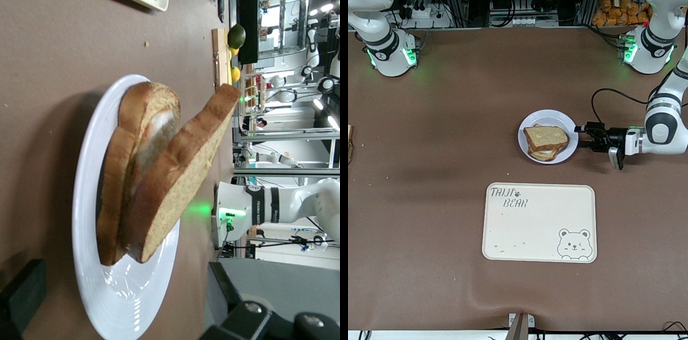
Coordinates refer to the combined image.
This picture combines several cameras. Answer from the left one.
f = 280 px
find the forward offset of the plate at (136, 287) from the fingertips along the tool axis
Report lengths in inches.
3.0 inches from the fingertips.
